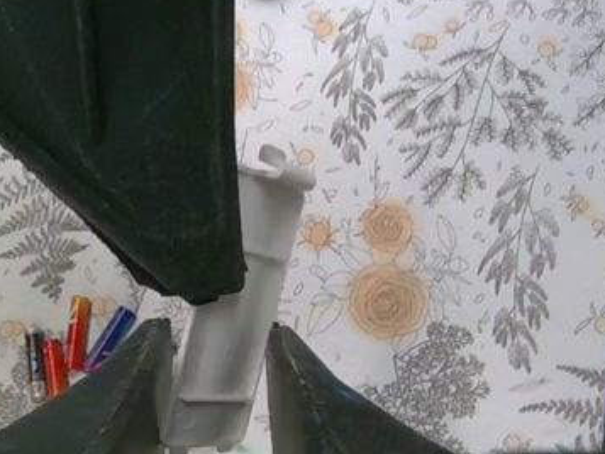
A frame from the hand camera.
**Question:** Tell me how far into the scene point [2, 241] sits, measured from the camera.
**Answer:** 402 mm

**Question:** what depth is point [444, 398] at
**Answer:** 335 mm

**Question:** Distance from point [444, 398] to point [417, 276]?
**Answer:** 64 mm

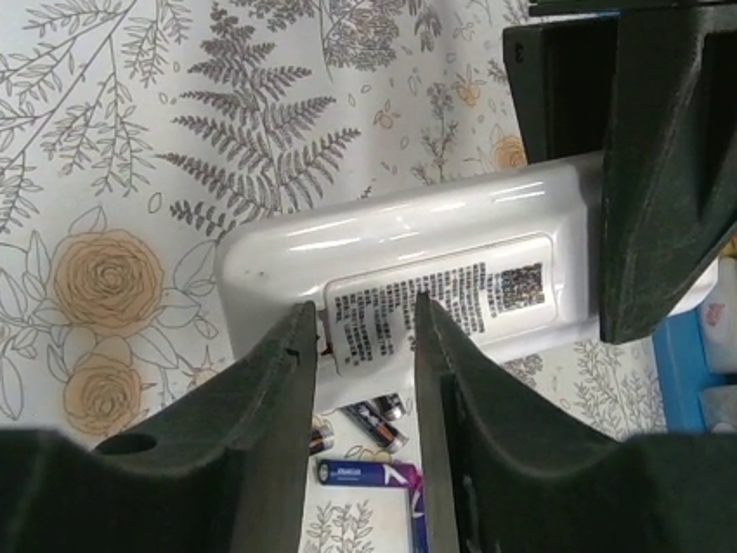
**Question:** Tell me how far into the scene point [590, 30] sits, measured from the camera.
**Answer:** 173 mm

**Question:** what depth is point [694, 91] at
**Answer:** 145 mm

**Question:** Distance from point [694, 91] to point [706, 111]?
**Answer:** 7 mm

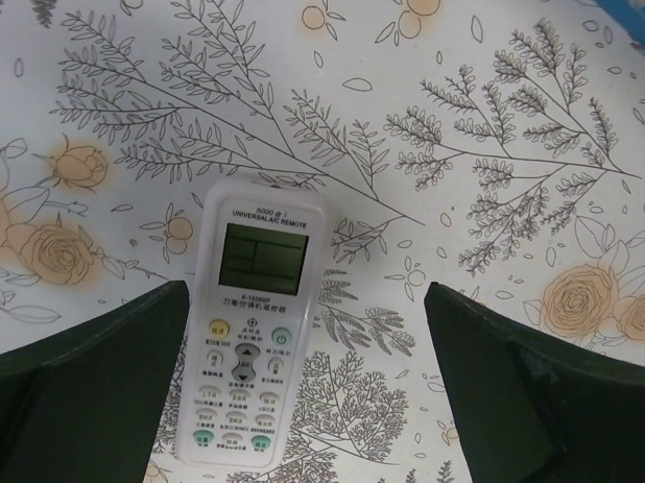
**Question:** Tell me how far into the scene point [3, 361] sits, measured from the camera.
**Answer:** 76 mm

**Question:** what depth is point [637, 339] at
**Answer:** 214 mm

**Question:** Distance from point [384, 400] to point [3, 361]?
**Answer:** 170 mm

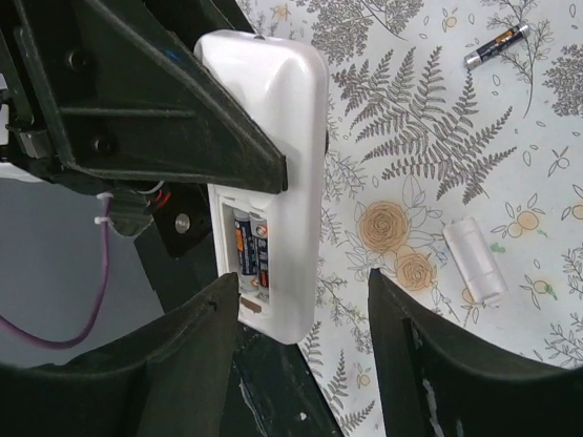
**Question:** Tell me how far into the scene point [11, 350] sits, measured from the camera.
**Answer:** 568 mm

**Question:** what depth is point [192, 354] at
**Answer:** 90 mm

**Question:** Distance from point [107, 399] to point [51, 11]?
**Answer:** 129 mm

